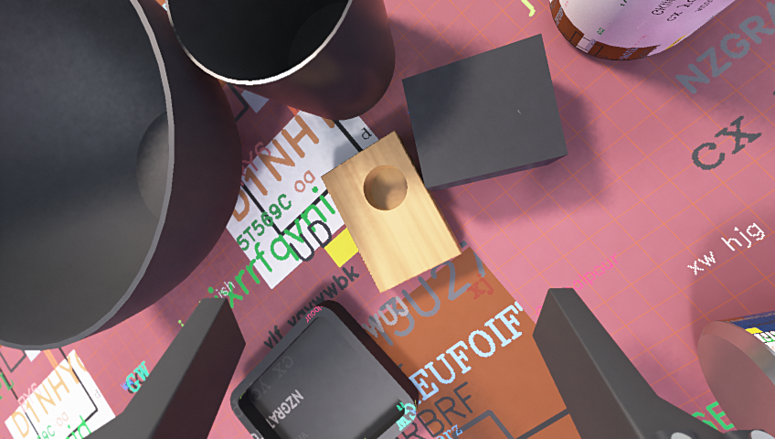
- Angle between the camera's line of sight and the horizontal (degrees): 75°
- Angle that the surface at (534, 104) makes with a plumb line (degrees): 90°
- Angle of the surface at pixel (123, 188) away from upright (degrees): 45°
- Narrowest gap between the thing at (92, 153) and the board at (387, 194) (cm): 4 centimeters
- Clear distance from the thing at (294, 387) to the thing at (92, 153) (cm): 6 centimeters
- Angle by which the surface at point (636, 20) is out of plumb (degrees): 0°
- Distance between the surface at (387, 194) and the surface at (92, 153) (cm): 19 centimeters
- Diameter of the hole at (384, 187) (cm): 2 centimeters
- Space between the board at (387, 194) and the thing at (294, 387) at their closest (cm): 3 centimeters
